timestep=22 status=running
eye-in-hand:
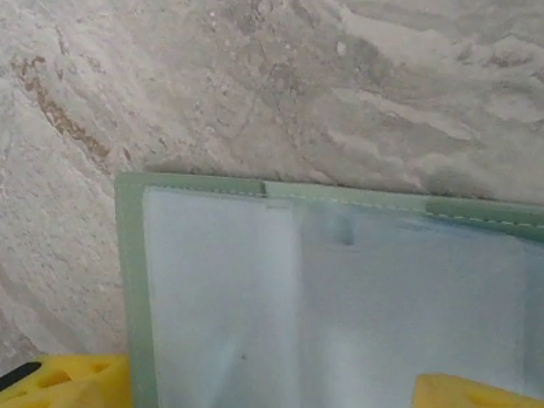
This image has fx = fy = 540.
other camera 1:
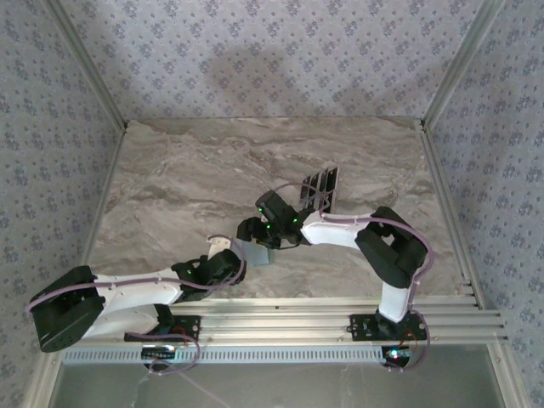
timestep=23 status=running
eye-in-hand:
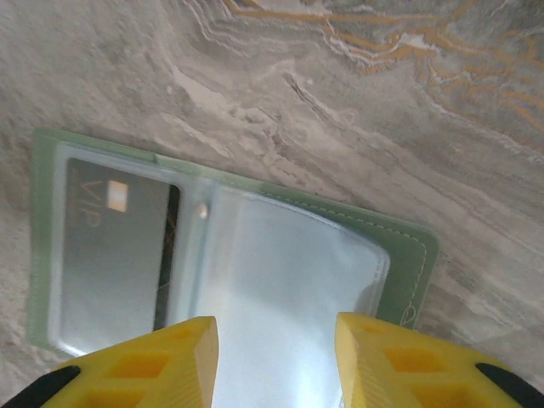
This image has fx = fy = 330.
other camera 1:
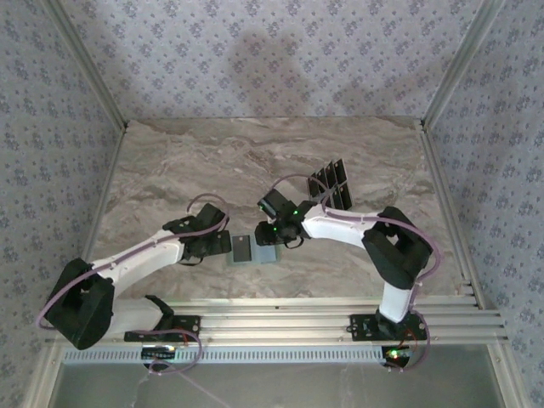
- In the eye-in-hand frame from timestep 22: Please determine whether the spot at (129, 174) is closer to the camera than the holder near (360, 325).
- no
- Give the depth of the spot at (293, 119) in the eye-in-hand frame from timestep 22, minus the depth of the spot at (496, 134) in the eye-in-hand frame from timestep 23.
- 1.6 inches
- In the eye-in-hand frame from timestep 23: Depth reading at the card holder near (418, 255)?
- 4.0 inches
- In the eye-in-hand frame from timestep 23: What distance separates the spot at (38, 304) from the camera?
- 6.5 inches
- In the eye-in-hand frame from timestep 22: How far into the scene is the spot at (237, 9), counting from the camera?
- 5.3 inches
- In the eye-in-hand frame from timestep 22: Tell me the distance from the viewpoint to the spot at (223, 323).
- 6.4 inches
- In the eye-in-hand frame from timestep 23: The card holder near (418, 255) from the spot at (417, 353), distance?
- 1.5 inches
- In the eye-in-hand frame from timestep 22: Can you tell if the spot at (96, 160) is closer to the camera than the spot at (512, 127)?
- no
